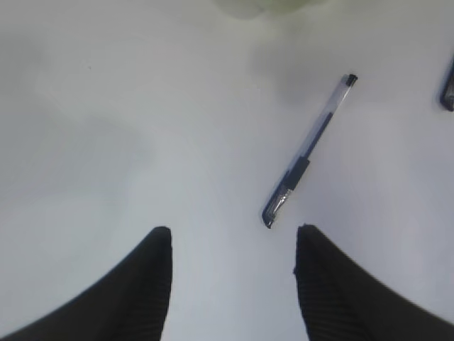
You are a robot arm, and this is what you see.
[INFO] the pen @ (287, 185) horizontal side vs hand: Right
[INFO] fingertip advance needed to reach the pen @ (287, 185): 0.171 meters
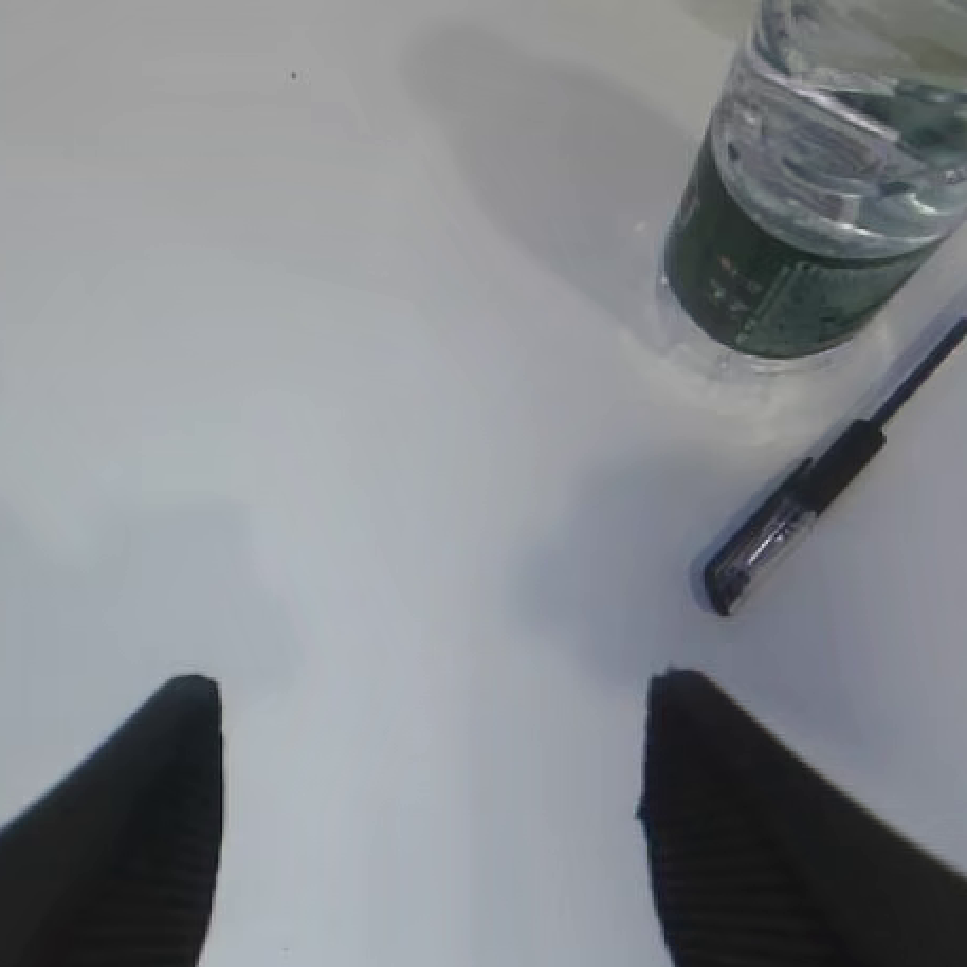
[INFO] the black pen horizontal side vs hand: Right
[INFO] fingertip advance needed to reach the bottle: 0.102 meters
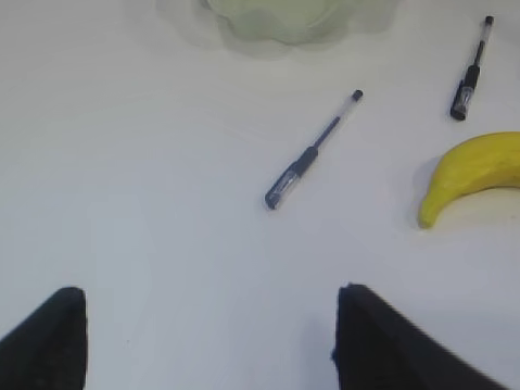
[INFO] the pen @ (295, 171) horizontal side vs hand: Right
[INFO] fingertip advance needed to reach the banana: 0.265 meters
